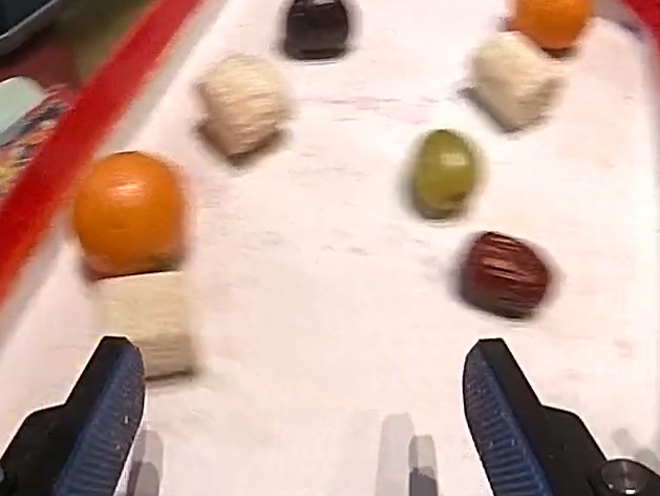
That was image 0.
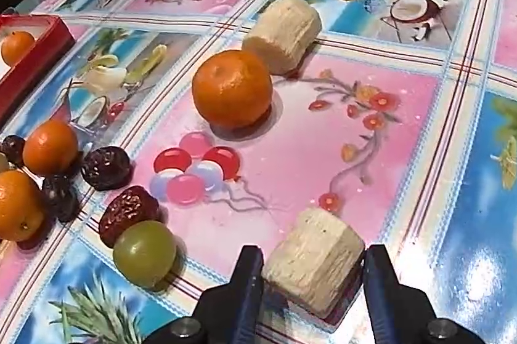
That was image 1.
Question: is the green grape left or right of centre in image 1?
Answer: left

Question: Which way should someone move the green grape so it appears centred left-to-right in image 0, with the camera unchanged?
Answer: left

